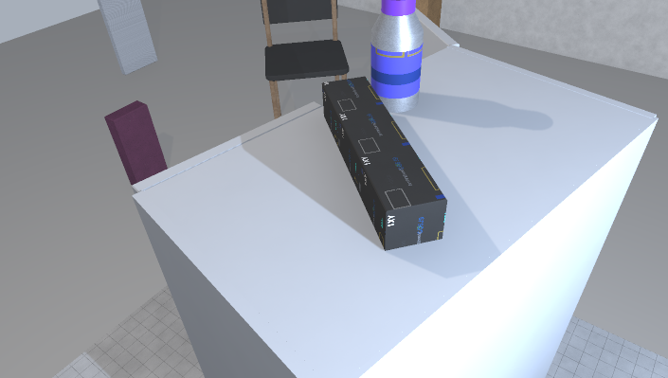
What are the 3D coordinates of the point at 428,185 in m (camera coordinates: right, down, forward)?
(0.063, -0.002, 0.329)

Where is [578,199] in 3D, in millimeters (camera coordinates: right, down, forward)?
(195, 8, 391)

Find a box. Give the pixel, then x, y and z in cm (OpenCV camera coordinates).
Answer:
[383, 166], at (3.5, -1.6, 34.7)

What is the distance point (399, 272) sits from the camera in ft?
1.043

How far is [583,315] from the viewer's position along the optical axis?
1864 millimetres

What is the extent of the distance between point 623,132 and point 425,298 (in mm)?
265

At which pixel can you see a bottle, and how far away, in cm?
(397, 51), 43.6 cm

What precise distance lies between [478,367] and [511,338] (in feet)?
0.175

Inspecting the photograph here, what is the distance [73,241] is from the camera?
231.0 cm

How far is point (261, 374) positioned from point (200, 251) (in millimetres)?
93

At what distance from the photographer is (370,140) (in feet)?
1.225

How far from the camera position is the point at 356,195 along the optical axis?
380 millimetres

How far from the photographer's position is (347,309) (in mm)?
297

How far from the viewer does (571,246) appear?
1.482 ft

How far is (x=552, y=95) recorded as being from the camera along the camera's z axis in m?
0.487
